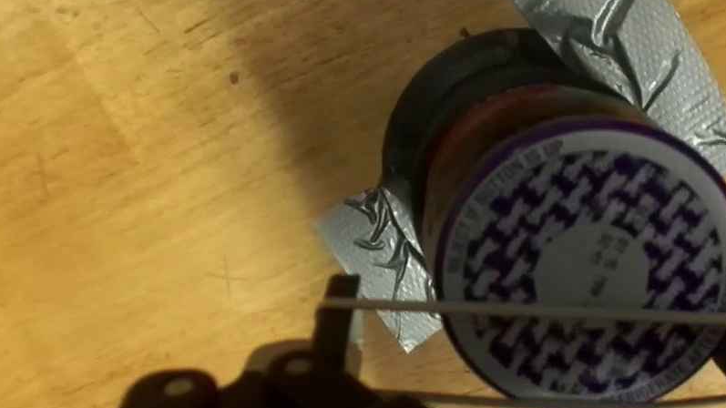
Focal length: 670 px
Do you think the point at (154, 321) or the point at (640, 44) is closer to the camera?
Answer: The point at (640, 44) is the nearer one.
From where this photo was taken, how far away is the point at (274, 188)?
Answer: 28.3 cm from the camera.
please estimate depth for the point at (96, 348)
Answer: Estimated at 30.9 cm.
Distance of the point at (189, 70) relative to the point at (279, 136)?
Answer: I get 4.4 cm.
